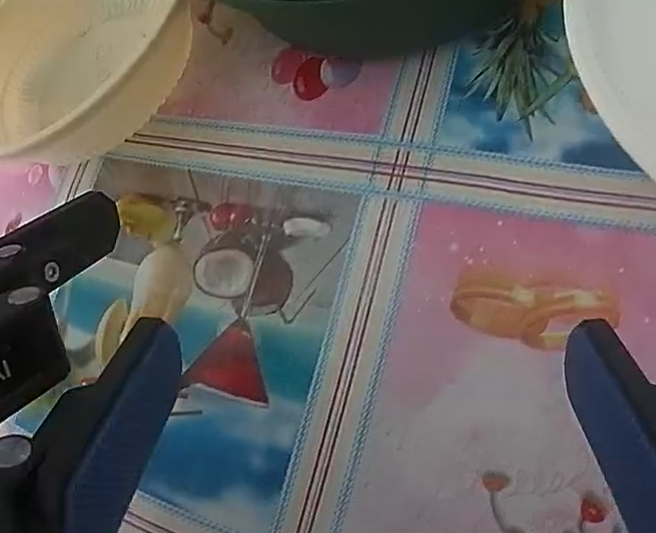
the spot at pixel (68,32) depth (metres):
0.290
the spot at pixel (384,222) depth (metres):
0.211
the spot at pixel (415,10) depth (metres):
0.183
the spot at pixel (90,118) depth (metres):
0.207
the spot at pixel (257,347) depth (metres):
0.211
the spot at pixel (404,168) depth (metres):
0.215
